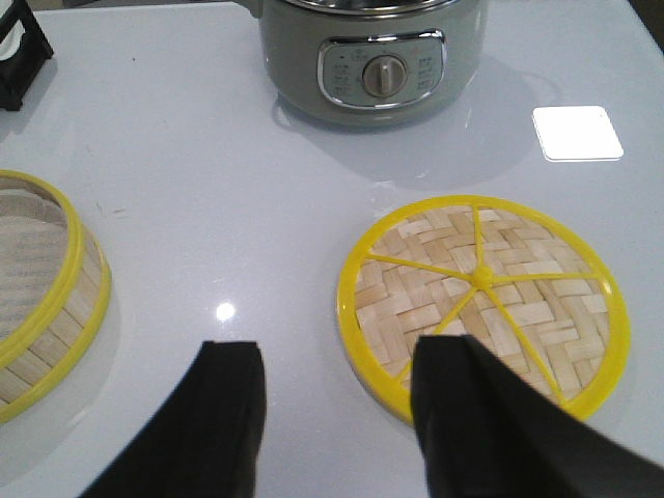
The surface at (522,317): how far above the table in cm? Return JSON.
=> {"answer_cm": 3.7}
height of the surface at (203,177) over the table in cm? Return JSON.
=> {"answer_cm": 0.0}
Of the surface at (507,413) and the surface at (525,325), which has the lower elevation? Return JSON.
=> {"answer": "surface at (525,325)"}
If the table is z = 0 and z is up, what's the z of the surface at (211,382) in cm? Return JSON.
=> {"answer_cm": 28.5}
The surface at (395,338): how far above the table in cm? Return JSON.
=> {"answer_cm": 2.8}
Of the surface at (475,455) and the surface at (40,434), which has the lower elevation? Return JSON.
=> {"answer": "surface at (40,434)"}
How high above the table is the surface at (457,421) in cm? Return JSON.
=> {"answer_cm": 28.7}
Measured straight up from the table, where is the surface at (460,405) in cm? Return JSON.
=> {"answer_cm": 28.5}
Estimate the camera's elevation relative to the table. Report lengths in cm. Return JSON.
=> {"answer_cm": 37.6}
